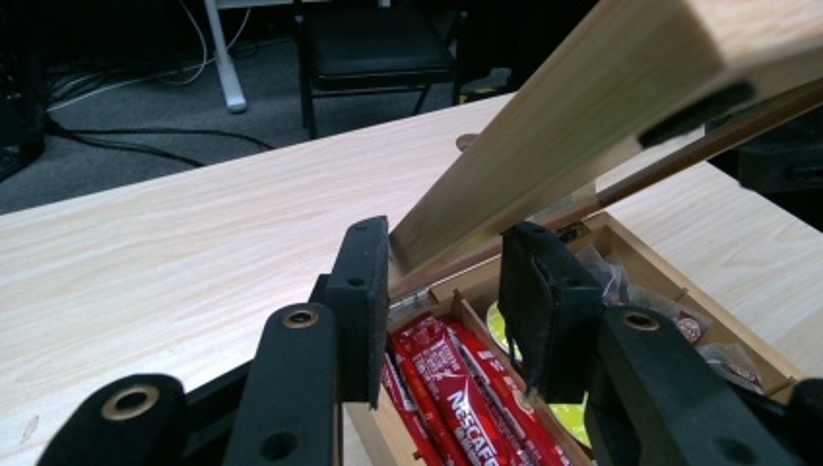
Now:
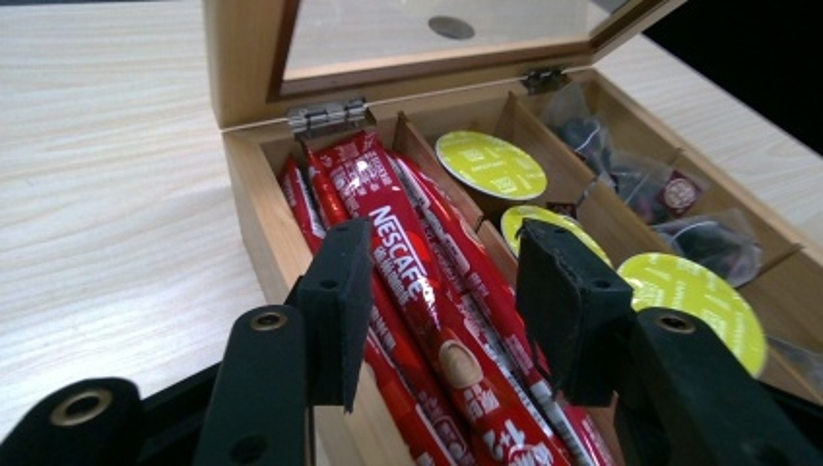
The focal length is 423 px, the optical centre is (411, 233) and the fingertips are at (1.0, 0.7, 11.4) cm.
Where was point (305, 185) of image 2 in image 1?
[395, 369]
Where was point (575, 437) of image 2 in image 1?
out of view
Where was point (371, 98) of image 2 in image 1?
[432, 280]
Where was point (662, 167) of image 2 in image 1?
[671, 304]
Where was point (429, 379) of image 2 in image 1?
out of view
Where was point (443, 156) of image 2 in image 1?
[493, 330]
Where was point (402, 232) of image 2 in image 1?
[474, 415]
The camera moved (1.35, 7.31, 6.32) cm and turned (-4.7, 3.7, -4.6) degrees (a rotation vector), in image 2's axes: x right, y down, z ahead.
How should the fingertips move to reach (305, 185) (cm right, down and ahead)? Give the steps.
Match in image 1: (395, 369)
Lens distortion: small
Corrected for the turn = (395, 369) rotated by (4.7, -3.7, 4.6) degrees = (359, 329)
Disparity in y = 329 − 185 = 144 px
Pixels from centre = 329 − 233 = 96 px
Depth = (focal length × move down − pixels from centre × move ahead) ÷ disparity = (423 × 7.31 − 96 × 6.32) ÷ 144 = (3092.13 − 606.72) ÷ 144 = 2485.41 ÷ 144 = 17.3 cm
Right of the camera = (x − centre x) × depth ÷ focal length = (305 − 411) × 17.3 ÷ 423 = -4.3 cm
Down from the camera = (y − centre y) × depth ÷ focal length = (185 − 233) × 17.3 ÷ 423 = -2.0 cm
From the fingertips = (right, down, depth) − fingertips = (-4.3, -2.0, 17.3) − (1.0, 0.7, 11.4) = (-5.3, -2.7, 5.9) cm
Would closing now pinch that exact spot? no
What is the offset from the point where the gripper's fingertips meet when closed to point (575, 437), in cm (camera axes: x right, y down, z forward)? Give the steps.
Match in image 1: out of view, so can't triangulate
Estimated depth ≈ 12.7 cm
Right of the camera = (x − centre x) × depth ÷ focal length = (575 − 411) × 12.7 ÷ 423 = 4.9 cm
Down from the camera = (y − centre y) × depth ÷ focal length = (437 − 233) × 12.7 ÷ 423 = 6.1 cm
From the fingertips = (right, down, depth) − fingertips = (4.9, 6.1, 12.7) − (1.0, 0.7, 11.4) = (3.9, 5.4, 1.3) cm
Would closing now pinch that exact spot? no
